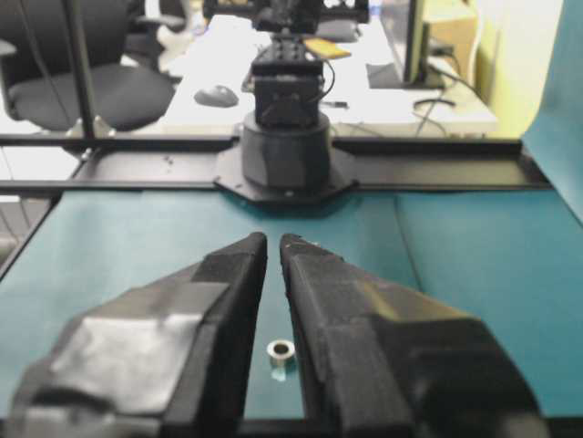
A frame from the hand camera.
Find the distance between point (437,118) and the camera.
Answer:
1.00 m, roughly.
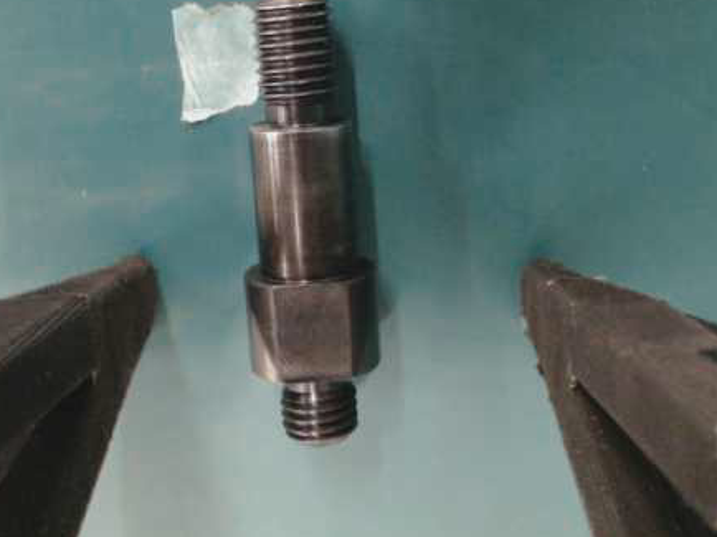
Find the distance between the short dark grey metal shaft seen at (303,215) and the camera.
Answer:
0.15 m, roughly.
